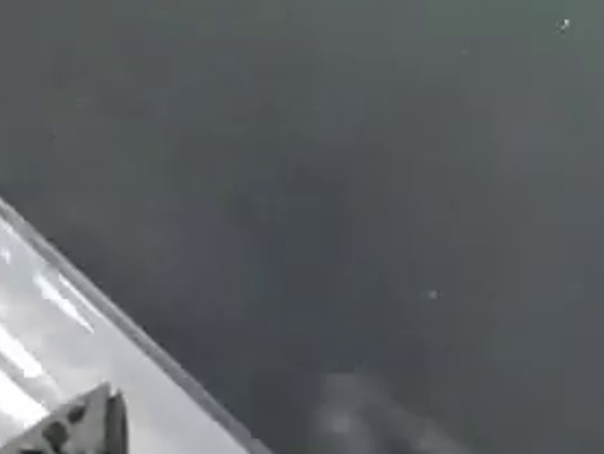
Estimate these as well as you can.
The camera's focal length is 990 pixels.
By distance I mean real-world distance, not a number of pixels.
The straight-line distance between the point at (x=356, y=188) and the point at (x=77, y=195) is 7 centimetres.
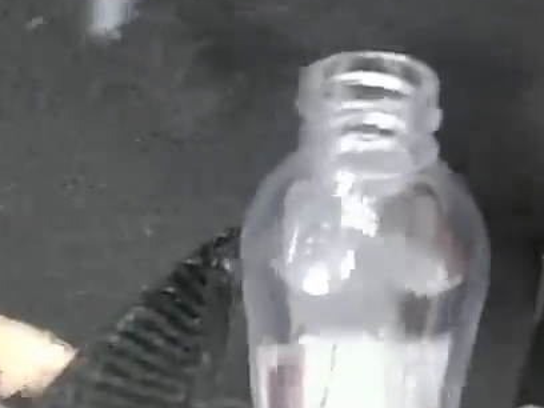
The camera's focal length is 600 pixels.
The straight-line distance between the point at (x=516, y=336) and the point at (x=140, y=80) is 10 centimetres.
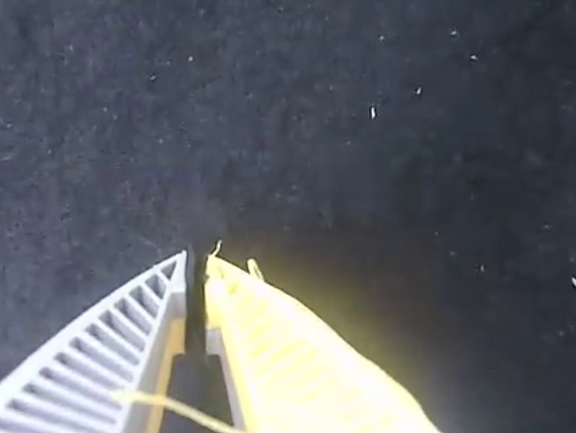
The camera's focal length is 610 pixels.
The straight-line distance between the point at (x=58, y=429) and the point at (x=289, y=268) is 6 centimetres.
